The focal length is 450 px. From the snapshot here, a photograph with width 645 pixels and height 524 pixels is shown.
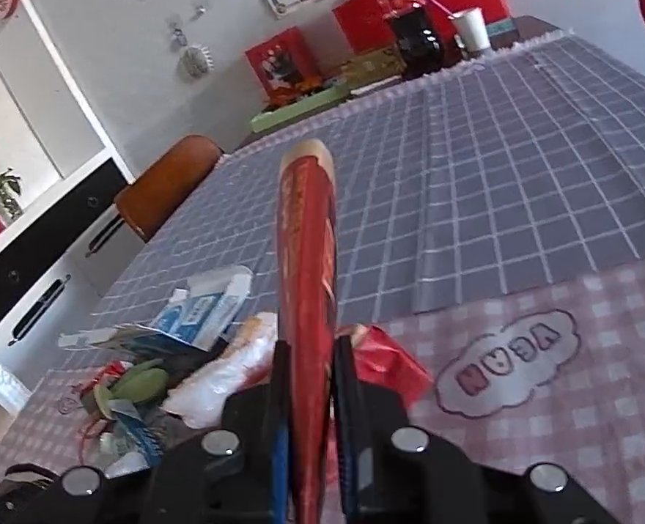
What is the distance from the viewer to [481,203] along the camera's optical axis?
0.40 metres

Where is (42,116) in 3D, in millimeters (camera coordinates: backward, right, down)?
(-1541, -1161, -595)

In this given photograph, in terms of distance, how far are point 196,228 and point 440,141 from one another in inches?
16.14

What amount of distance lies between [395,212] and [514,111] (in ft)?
0.78

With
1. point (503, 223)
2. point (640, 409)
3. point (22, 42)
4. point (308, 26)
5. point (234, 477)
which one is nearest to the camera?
point (234, 477)

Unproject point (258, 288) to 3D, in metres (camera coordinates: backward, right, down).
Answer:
(-0.471, -0.067, 0.028)

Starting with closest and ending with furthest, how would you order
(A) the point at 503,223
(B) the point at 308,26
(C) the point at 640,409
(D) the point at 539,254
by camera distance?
(C) the point at 640,409
(D) the point at 539,254
(A) the point at 503,223
(B) the point at 308,26

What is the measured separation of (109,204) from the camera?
60.70 inches

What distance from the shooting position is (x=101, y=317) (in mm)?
605

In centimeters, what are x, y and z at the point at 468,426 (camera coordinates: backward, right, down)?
(-23.2, 8.2, 9.2)

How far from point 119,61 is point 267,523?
1681mm

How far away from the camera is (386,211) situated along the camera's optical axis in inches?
18.84

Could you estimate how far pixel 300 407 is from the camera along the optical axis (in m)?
0.10

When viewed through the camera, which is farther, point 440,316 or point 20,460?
point 20,460

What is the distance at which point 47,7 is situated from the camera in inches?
50.34

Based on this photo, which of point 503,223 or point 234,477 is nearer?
point 234,477

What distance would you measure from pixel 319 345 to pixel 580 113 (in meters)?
0.49

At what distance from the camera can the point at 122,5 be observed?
1.25 m

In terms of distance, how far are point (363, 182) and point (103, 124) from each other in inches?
55.37

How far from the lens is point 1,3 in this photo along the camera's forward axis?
120.0 centimetres

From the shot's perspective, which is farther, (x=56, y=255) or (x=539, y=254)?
(x=56, y=255)

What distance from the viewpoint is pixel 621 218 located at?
0.962 ft

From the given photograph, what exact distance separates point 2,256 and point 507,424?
137.2cm
